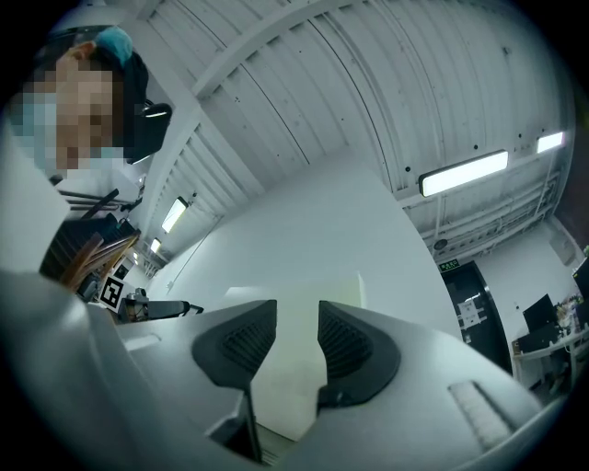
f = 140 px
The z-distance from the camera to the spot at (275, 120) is one hundred fourteen centimetres.
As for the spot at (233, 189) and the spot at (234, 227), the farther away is the spot at (233, 189).
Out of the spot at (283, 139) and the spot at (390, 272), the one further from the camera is the spot at (283, 139).
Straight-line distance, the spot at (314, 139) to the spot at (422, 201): one hundred forty-eight centimetres.
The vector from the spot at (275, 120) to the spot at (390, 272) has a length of one hundred fifty-four centimetres.
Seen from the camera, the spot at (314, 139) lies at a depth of one hundred twenty-two centimetres.
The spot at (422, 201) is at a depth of one hundred thirty-three centimetres.
